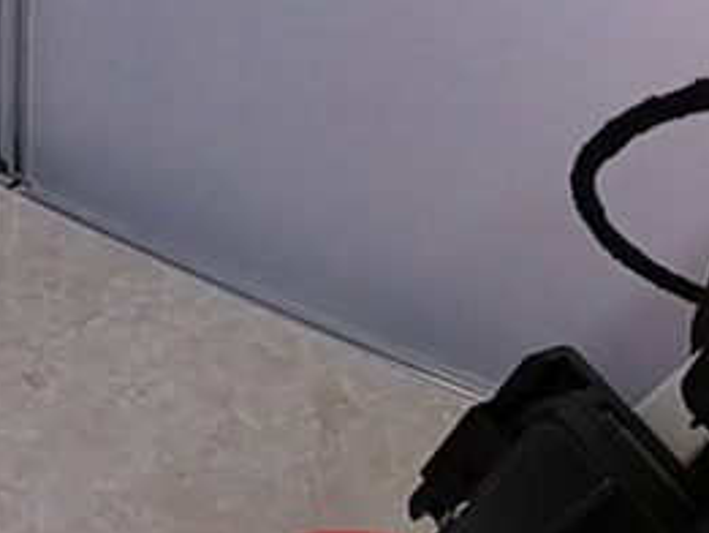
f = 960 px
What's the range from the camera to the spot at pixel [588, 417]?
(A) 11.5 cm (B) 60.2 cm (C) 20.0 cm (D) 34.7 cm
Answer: C
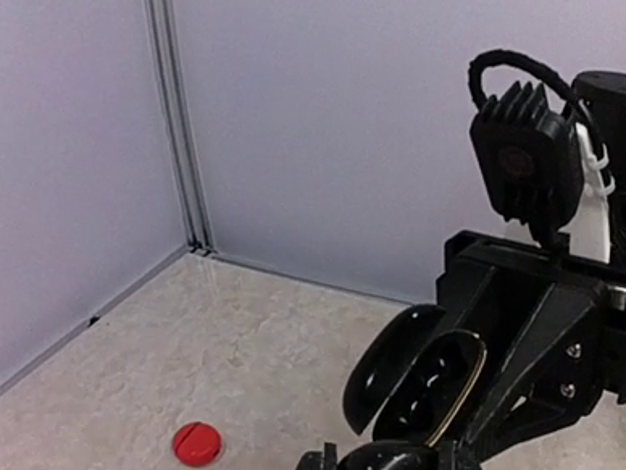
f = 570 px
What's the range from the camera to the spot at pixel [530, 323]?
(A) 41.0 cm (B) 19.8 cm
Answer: B
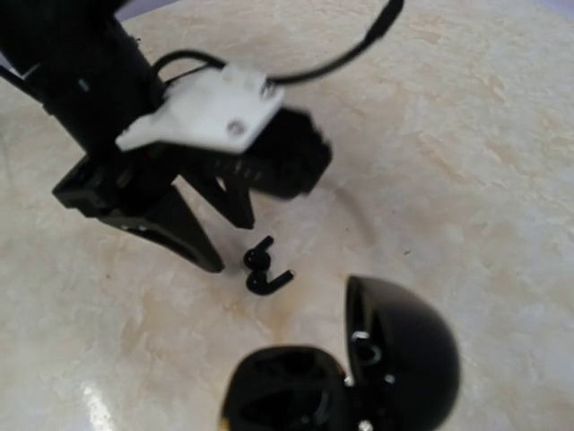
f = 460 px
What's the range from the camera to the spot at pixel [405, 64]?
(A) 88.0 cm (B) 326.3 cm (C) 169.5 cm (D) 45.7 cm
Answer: D
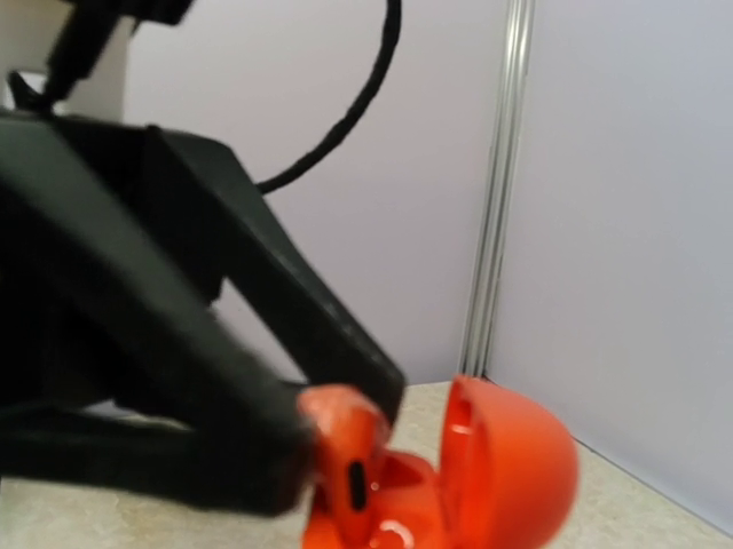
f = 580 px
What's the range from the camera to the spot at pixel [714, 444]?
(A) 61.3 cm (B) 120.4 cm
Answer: A
